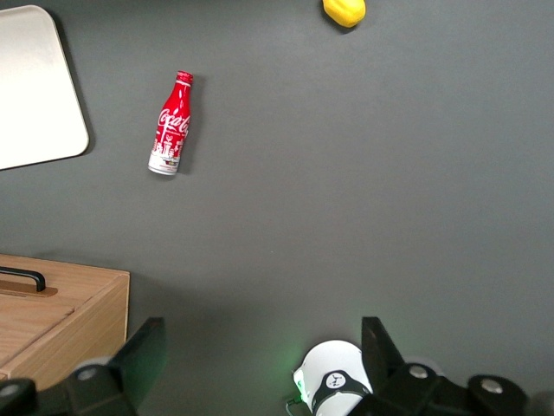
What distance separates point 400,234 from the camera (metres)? ~0.713 m
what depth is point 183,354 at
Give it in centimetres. ~76.1 cm
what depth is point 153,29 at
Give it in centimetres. ~61.8 cm
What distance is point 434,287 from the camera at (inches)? ~29.2 in
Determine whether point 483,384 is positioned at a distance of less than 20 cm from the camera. Yes
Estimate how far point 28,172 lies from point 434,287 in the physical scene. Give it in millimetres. ~889 mm
